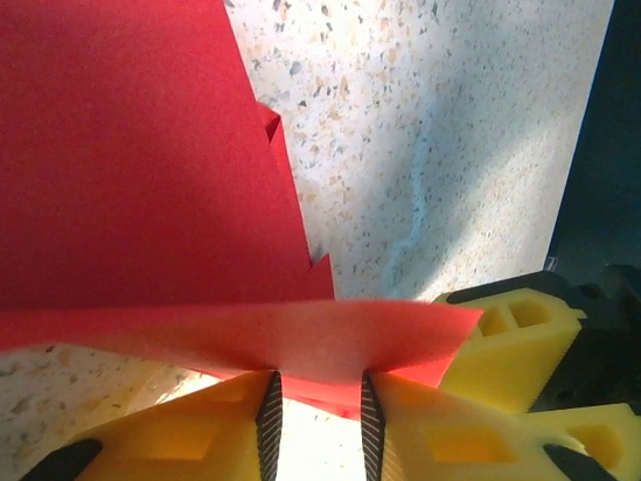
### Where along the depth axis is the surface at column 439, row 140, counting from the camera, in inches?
around 6.7 in

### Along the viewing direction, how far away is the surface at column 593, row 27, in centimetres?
around 36.5 cm

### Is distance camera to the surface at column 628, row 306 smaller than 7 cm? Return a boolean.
false

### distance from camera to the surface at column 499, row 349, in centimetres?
around 13.3 cm

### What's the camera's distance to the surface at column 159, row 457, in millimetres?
around 65 mm

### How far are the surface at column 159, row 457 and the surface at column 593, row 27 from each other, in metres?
around 0.439 m

